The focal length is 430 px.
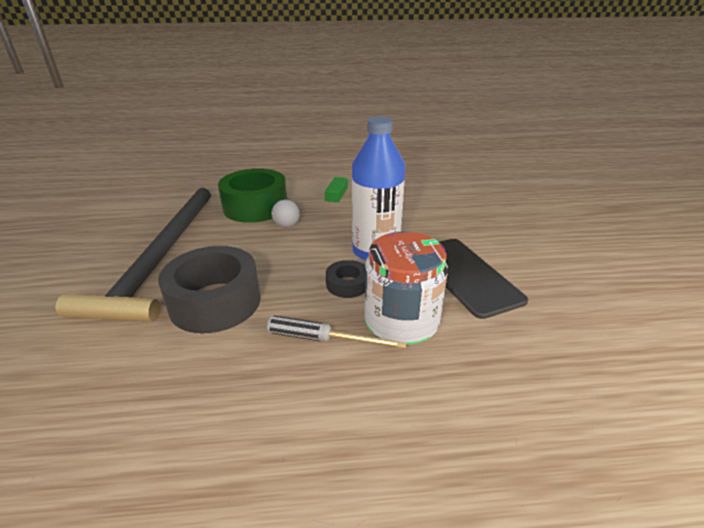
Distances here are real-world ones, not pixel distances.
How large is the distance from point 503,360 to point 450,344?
0.056 metres

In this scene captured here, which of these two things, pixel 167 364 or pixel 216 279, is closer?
pixel 167 364

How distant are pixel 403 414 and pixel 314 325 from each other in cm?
13.5

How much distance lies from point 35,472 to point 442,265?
0.396m

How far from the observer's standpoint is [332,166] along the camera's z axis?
89.1 centimetres

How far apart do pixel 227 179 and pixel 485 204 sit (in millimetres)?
442

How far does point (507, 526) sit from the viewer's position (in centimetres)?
31.9

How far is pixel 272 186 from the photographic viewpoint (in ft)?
2.289

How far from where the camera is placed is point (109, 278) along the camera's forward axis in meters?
0.574

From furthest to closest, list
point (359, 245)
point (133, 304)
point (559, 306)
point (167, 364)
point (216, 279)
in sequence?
1. point (359, 245)
2. point (216, 279)
3. point (559, 306)
4. point (133, 304)
5. point (167, 364)

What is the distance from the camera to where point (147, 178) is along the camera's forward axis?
33.21 inches

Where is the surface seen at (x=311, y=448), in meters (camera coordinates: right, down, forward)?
(-0.034, 0.158, 0.371)

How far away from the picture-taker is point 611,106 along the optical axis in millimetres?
1263

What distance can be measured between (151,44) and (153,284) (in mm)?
2246

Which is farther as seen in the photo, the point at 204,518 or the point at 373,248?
the point at 373,248

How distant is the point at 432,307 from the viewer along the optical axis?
447mm

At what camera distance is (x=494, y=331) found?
488 mm

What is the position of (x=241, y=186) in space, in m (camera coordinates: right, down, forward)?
(-0.192, -0.134, 0.750)

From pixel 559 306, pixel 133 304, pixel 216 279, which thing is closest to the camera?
pixel 133 304

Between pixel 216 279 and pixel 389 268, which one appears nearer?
pixel 389 268

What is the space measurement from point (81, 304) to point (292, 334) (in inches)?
9.65

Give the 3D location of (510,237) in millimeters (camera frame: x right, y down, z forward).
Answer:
(242, -41, 658)

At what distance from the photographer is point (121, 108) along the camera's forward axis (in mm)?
1263
